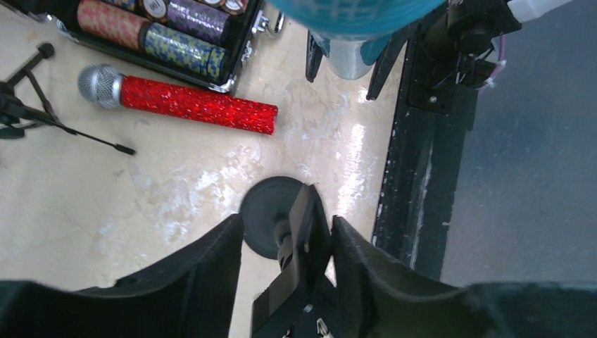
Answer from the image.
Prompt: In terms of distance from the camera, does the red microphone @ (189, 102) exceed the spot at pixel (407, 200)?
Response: no

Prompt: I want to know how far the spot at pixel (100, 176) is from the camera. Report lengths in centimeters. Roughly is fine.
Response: ~37 cm

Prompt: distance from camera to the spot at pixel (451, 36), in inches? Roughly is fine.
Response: ~15 in

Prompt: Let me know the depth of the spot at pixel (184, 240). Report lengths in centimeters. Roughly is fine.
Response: ~39 cm

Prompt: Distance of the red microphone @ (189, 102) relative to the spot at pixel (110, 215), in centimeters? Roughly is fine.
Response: ~17 cm

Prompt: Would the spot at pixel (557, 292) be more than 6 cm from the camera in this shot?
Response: no

